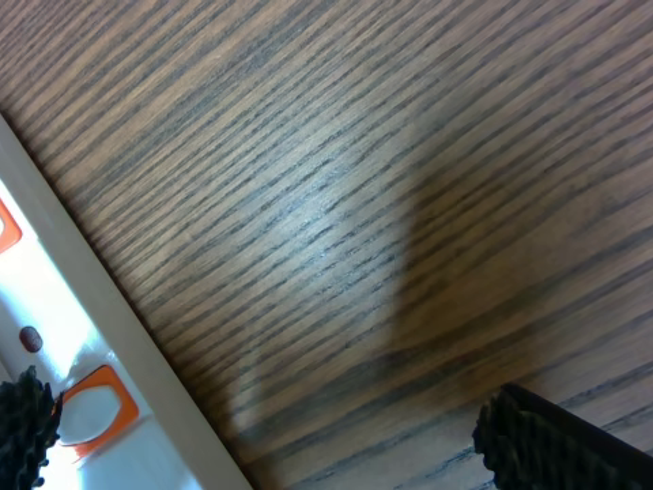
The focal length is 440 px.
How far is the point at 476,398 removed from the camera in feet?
0.36

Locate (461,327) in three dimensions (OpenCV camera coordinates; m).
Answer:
(0.032, 0.020, 0.110)

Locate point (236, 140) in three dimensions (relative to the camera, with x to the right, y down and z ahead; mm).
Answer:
(-24, -27, 114)

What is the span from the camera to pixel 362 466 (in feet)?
0.38

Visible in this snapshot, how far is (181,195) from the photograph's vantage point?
11.7 cm

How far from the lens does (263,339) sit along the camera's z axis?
0.384 ft

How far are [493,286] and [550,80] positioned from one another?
4.8cm

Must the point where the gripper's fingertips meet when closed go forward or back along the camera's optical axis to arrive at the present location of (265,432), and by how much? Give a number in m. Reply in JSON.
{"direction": "forward", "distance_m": 0.024}

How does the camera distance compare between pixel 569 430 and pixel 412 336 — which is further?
pixel 412 336

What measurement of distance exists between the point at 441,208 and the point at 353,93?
3.5 cm

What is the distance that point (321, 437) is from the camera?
0.12m

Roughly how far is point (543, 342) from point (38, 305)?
12.2 cm

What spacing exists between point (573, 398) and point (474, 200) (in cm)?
5.1

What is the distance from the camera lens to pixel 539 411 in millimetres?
85

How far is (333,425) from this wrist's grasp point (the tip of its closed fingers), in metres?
0.03

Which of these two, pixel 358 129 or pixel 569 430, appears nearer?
pixel 569 430

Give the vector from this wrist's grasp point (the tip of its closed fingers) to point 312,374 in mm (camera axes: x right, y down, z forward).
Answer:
(7, -1, 21)

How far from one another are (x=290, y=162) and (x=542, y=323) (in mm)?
71

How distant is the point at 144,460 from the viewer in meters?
0.10

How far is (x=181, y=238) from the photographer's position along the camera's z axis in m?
0.12

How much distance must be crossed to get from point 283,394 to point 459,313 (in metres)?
0.05

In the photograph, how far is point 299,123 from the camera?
0.11 metres

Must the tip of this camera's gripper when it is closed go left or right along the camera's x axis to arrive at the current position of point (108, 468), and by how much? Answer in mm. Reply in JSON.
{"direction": "left", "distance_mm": 42}

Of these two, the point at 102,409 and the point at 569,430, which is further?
the point at 102,409

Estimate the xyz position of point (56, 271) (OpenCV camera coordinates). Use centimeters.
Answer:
(-6.8, 0.7, 10.5)
